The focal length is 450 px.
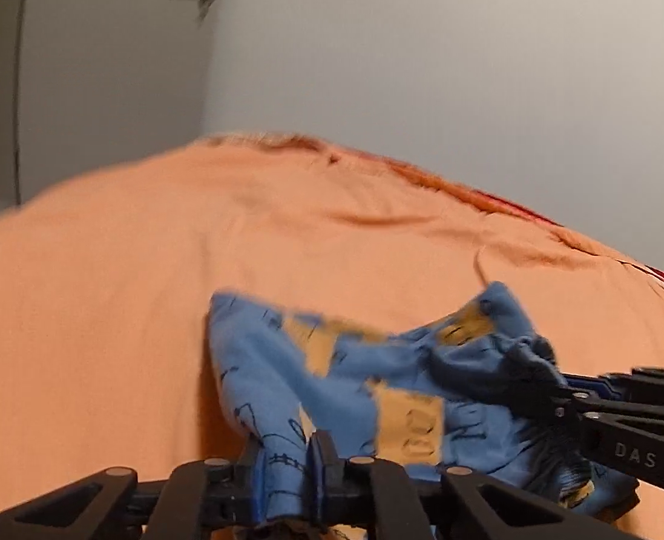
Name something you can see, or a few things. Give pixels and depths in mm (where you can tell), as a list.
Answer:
- white wall [495, 63]: 1549 mm
- orange bed sheet [42, 349]: 232 mm
- pants [344, 373]

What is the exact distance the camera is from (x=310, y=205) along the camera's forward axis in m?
0.531

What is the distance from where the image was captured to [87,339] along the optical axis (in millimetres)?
251

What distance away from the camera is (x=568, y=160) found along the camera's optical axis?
159.3 cm

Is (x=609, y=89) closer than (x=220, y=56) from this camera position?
Yes

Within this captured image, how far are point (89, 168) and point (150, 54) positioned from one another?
0.546 meters

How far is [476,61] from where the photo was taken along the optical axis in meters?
1.563

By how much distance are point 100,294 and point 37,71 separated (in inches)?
69.68

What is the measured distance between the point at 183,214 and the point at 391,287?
22.4 centimetres

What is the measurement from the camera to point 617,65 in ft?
4.620

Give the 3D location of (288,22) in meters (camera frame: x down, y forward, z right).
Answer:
(-1.010, 1.633, -0.152)

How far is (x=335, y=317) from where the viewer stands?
13.38 inches

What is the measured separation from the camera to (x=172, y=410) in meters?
0.220

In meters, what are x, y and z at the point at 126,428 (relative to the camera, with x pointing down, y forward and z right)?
(0.078, 0.200, -0.103)

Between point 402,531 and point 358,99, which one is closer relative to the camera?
point 402,531

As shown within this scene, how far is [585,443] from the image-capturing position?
0.170 meters

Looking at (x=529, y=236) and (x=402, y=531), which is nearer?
(x=402, y=531)

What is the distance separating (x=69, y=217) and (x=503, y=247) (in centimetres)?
50.5
